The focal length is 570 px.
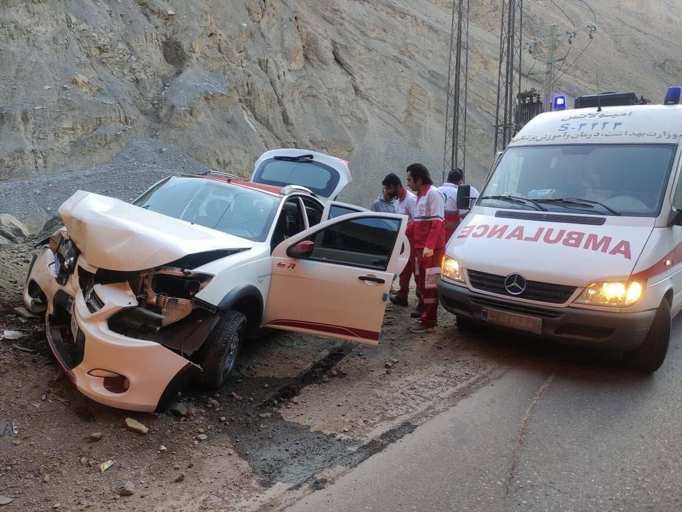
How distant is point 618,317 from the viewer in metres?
4.68

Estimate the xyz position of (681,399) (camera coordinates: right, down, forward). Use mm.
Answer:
(2797, 1176, 4648)

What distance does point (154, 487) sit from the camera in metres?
3.34

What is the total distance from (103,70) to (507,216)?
22053 millimetres

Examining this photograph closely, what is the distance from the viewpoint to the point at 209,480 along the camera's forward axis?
11.3 ft

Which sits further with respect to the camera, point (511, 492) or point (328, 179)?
point (328, 179)

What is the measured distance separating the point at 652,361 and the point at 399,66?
30.4m

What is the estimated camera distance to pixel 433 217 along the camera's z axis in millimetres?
6582

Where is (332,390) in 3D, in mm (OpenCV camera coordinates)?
(-74, 1164, 4883)

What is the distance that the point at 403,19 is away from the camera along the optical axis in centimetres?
3550

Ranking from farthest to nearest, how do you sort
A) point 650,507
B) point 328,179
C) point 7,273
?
point 328,179, point 7,273, point 650,507

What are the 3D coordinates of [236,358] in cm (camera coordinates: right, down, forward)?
(-92, 90, 498)

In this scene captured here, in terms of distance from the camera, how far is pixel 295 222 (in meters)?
6.10

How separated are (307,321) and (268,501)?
2088mm

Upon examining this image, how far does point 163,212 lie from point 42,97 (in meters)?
18.8

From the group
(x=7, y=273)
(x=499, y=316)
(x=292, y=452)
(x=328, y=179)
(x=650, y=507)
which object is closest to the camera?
(x=650, y=507)

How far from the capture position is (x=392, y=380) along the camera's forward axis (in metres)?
5.12

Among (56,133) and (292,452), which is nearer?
(292,452)

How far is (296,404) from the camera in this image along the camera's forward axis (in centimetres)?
459

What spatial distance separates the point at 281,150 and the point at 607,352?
530 centimetres

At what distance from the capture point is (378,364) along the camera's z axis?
5531 millimetres

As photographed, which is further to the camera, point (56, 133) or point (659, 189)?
point (56, 133)

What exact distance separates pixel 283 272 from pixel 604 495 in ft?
9.94
